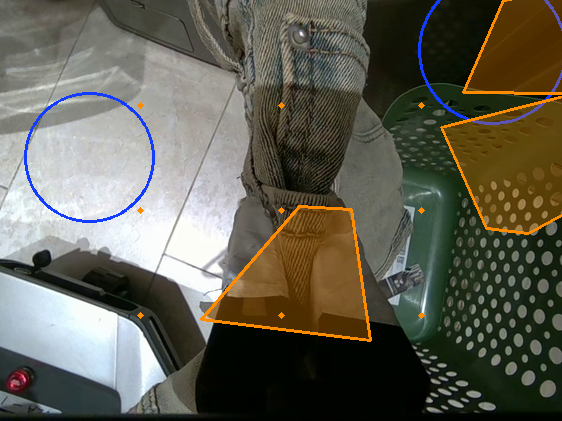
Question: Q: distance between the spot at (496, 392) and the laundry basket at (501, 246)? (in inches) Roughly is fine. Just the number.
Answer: 8

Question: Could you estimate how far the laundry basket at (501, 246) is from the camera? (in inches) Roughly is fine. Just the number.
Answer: 23

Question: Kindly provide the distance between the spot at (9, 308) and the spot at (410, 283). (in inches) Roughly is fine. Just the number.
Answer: 25

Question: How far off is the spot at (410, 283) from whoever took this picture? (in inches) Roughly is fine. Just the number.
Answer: 28

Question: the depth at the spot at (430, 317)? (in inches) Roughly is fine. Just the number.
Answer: 27

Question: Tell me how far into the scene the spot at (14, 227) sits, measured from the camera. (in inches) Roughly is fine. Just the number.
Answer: 28

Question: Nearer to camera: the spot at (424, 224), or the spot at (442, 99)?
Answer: spot at (442, 99)

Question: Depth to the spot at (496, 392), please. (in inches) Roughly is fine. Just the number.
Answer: 20

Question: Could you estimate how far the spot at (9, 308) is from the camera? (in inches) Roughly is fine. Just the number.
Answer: 18

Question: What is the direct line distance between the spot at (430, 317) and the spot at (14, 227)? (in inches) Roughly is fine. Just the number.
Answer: 32

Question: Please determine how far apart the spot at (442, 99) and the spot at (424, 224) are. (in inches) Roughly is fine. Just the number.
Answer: 13

